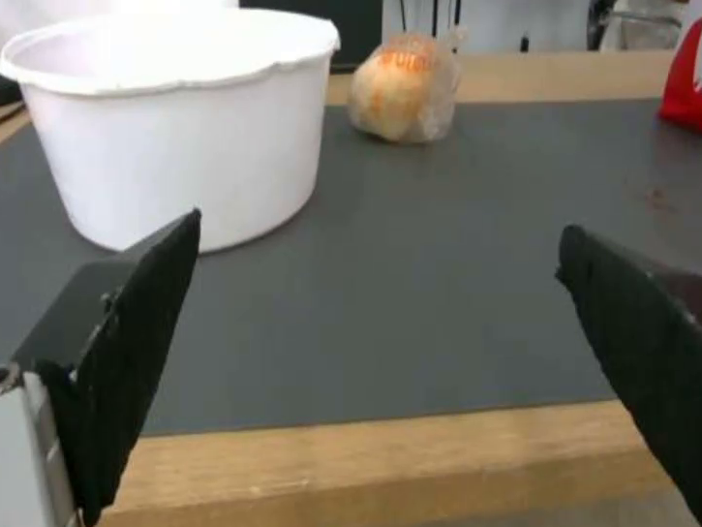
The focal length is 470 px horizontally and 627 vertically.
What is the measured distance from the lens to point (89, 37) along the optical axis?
377 millimetres

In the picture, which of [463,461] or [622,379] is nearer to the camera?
[622,379]

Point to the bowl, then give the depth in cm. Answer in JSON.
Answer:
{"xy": [177, 122], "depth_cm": 26.0}

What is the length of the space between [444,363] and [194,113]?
170mm

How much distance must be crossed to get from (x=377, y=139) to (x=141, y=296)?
1.268 ft

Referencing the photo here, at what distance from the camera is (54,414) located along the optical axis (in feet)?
0.259

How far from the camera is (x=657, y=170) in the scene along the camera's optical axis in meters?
0.419

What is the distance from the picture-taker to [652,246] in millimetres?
322

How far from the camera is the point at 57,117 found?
264mm

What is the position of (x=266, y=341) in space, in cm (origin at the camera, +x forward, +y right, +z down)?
(24.9, -4.5, 3.1)

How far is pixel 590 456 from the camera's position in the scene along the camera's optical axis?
20.7cm

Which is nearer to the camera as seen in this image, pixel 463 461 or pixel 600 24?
pixel 463 461

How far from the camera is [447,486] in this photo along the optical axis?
202 millimetres

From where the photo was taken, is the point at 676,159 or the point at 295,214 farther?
the point at 676,159

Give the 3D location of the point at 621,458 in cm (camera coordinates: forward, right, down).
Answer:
(20.9, 11.8, 6.4)

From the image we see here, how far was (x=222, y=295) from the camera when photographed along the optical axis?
27.6cm

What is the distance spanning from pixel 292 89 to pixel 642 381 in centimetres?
23.5

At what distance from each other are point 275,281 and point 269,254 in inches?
1.05
